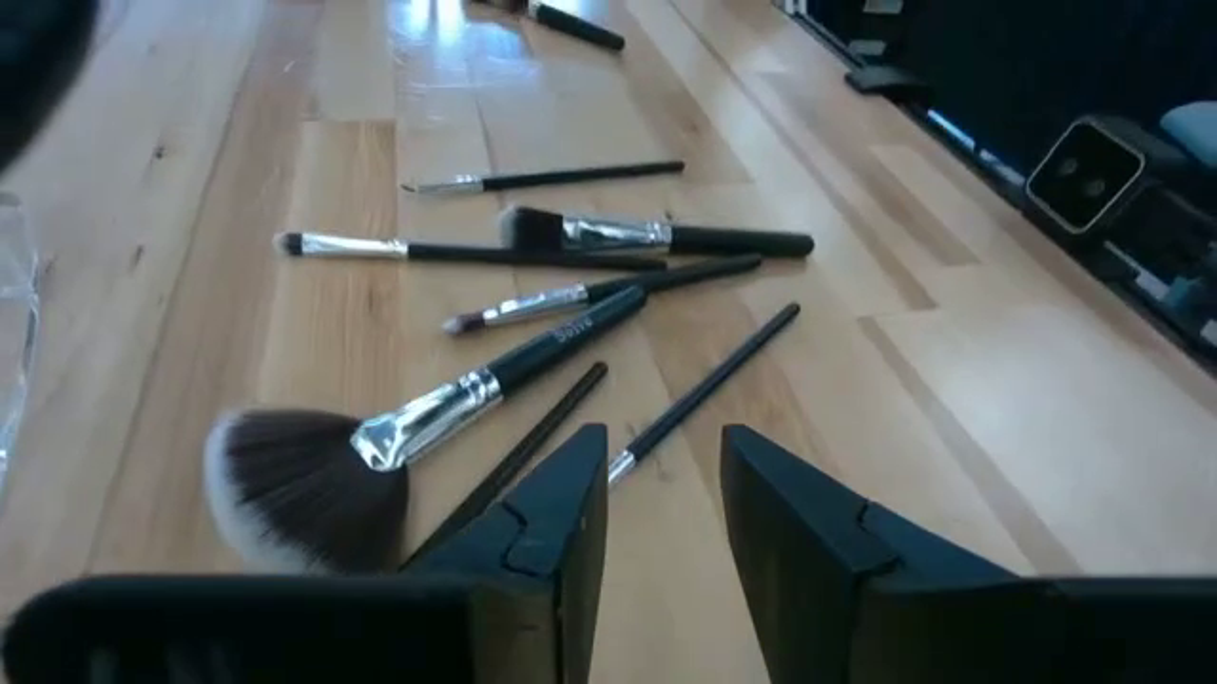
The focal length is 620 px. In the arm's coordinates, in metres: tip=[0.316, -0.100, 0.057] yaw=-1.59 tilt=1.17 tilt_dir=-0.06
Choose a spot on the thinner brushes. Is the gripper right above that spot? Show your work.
Thinner brushes: pixel (569, 240)
Spot straight below the gripper: (632, 626)
Offset right in the image: about -0.024 m
Offset up in the image: about 0.148 m
Image right, in the arm's axes = (cos(yaw), sin(yaw)) = (cos(-1.59), sin(-1.59)) = (-0.019, -1.000)
Image up, in the arm's axes = (-sin(yaw), cos(yaw)) = (1.000, -0.019)
Move = offset right * image right + offset up * image up = -0.024 * (-0.019, -1.000) + 0.148 * (1.000, -0.019) = (0.148, 0.021) m
Target = tip + move = (0.316, -0.100) + (0.148, 0.021) = (0.464, -0.079) m
Length of the move = sqrt(0.148^2 + 0.021^2) = 0.149 m
Lined up (within 0.02 m)? 0.149 >= 0.02, so no
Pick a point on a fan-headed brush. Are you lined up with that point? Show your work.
Fan-headed brush: pixel (352, 466)
Spot straight below the gripper: (632, 626)
Offset right in the image: about -0.081 m
Offset up in the image: about 0.037 m
Image right, in the arm's axes = (cos(yaw), sin(yaw)) = (cos(-1.59), sin(-1.59)) = (-0.019, -1.000)
Image up, in the arm's axes = (-sin(yaw), cos(yaw)) = (1.000, -0.019)
Move = offset right * image right + offset up * image up = -0.081 * (-0.019, -1.000) + 0.037 * (1.000, -0.019) = (0.039, 0.080) m
Target = tip + move = (0.316, -0.100) + (0.039, 0.080) = (0.355, -0.020) m
Length of the move = sqrt(0.039^2 + 0.080^2) = 0.089 m
Lined up (within 0.02 m)? 0.089 >= 0.02, so no
